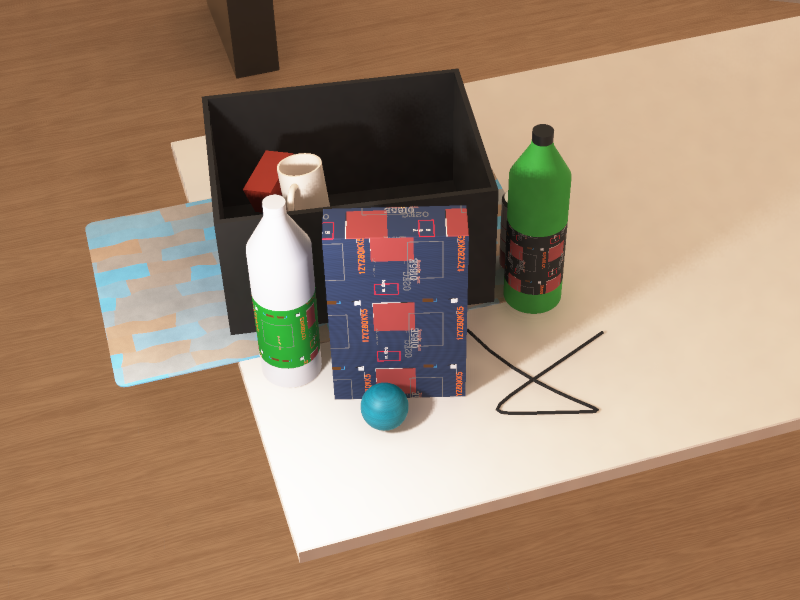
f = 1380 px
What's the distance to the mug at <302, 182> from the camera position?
6.5 ft.

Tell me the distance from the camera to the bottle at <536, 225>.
6.4 ft.

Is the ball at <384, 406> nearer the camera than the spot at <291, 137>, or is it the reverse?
The ball at <384, 406>.

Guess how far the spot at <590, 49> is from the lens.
13.1 ft.

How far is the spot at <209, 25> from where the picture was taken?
13.5 ft.

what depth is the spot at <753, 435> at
6.3 ft.

